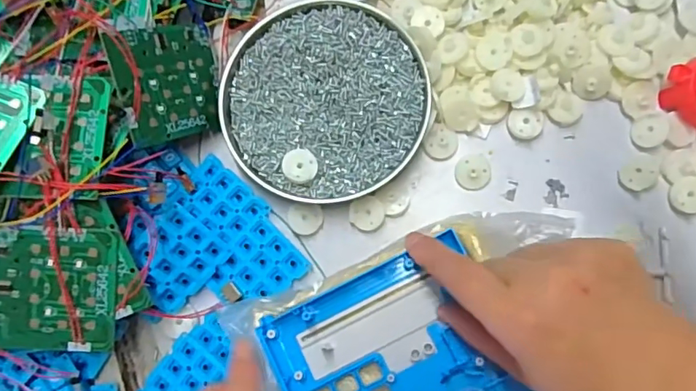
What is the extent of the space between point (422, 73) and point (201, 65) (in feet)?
0.480

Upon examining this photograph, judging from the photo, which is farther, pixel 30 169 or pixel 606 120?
pixel 606 120

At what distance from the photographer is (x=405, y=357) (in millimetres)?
309

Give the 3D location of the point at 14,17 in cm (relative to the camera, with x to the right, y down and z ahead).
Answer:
(-19.6, -10.4, 31.8)

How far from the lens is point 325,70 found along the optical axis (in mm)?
359

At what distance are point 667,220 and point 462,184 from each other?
13.3 centimetres

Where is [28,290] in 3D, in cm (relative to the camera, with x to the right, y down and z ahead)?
(-18.3, 5.4, 30.3)

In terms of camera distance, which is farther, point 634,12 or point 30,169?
point 634,12

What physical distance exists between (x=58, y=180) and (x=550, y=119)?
0.992ft

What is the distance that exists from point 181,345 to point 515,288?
214mm

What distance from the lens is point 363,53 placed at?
353mm

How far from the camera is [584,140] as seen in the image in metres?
0.345

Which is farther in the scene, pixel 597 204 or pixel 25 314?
pixel 597 204

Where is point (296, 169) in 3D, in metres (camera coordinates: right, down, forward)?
(-0.033, -0.017, 0.345)

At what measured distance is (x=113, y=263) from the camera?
1.003 ft

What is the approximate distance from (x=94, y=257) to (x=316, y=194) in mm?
137

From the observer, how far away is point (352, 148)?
355 millimetres

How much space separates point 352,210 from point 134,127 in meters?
0.144

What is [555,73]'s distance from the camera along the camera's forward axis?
341 mm

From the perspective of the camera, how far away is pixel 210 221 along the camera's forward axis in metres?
0.355

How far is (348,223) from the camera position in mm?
352
